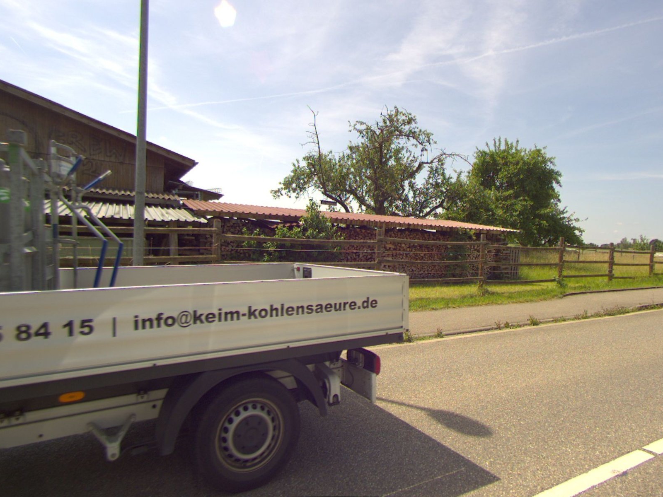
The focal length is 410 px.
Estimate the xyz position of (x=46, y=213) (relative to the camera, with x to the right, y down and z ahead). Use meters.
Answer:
(-1.61, -0.19, 2.34)

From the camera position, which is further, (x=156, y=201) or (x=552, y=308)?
(x=552, y=308)

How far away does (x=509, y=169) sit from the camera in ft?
84.6

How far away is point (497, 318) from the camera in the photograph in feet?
27.1

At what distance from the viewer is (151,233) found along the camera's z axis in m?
2.60

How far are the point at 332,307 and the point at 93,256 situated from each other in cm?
144

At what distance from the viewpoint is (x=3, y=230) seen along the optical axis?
82.6 inches

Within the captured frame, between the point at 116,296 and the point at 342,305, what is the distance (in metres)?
1.37

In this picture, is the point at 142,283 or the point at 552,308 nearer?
the point at 142,283

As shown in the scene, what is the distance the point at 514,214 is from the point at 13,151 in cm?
2604

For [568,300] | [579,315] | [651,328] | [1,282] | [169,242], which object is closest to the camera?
[1,282]

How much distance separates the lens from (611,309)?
1016cm

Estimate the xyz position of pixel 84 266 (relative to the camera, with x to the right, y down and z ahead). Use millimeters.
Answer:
(-1360, 96, 2274)

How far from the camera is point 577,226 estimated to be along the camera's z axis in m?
26.6

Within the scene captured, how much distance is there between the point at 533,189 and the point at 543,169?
1.55 meters

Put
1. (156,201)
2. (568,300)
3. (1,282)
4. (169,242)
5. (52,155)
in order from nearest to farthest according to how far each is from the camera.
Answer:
(1,282)
(52,155)
(169,242)
(156,201)
(568,300)

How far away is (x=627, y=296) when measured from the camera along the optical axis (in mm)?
11868

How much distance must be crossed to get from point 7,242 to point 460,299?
3003 millimetres

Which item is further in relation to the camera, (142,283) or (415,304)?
(415,304)

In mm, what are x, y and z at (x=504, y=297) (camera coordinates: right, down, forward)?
(4687, 1284, 10935)

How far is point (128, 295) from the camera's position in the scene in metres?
2.14

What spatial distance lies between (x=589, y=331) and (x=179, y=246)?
784cm

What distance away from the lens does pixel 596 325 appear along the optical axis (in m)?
8.18
